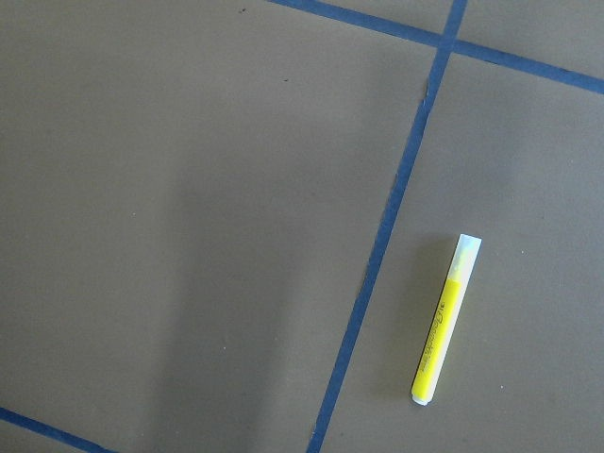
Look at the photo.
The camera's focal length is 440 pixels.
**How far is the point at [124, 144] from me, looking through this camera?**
The camera is 35.5 cm from the point at [124, 144].

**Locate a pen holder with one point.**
I can't tell, because I don't see any pen holder.

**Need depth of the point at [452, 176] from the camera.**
33.3 cm or so.

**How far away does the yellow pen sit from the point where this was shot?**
32.8 cm or so.

